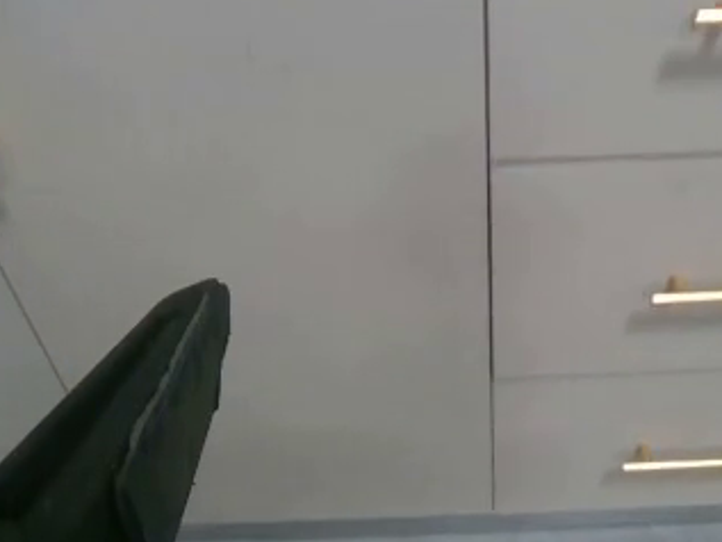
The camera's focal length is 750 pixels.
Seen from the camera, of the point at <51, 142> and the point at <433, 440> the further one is the point at <433, 440>.
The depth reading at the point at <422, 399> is 28.8 in.
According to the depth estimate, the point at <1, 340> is 28.3 in from the camera.
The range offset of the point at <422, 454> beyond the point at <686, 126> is 11.0 in.
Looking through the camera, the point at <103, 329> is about 27.5 in away.
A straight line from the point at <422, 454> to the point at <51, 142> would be 18.2 in long.
